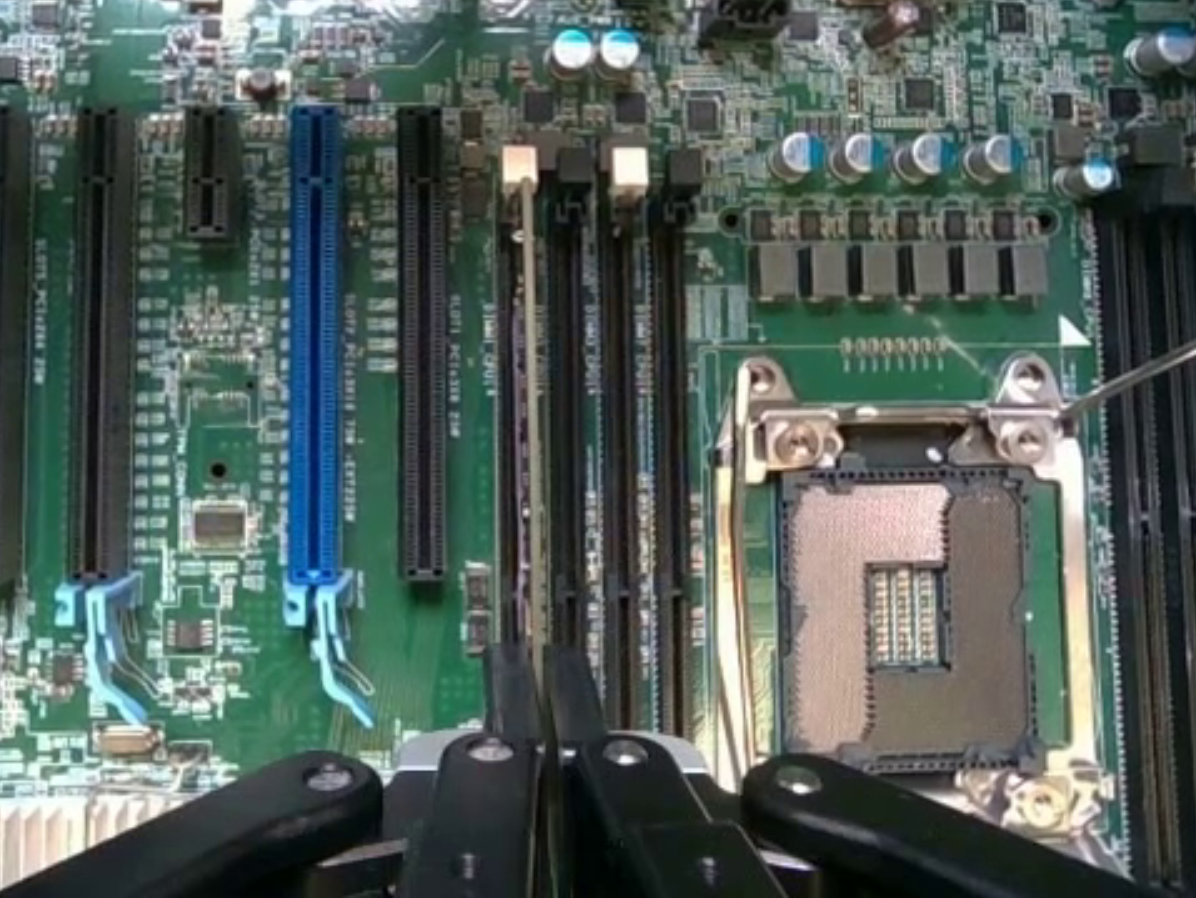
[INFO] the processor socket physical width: 1.9 inches
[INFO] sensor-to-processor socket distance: 7.6 inches
